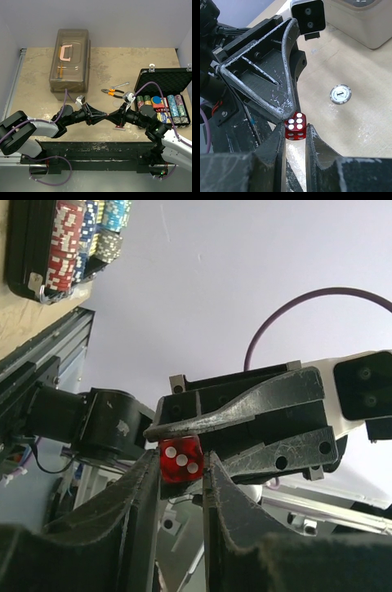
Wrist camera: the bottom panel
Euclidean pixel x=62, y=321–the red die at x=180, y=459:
478 millimetres
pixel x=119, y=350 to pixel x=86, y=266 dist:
302 millimetres
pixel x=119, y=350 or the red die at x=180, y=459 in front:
the red die at x=180, y=459
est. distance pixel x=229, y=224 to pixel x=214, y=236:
34 millimetres
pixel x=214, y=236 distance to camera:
628 millimetres
